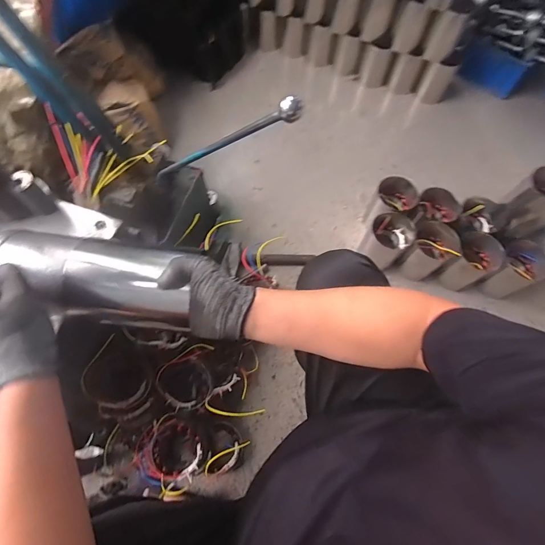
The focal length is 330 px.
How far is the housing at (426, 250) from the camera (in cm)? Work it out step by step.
Opposite edges: (442, 223), (417, 281)
True size ≈ 19.1 cm
Size in the image = √((442 − 417)² + (281 − 223)²) = 63 px
Distance from the camera = focal length × true size / size in the image = 330 × 19.1 / 63 = 100.0 cm
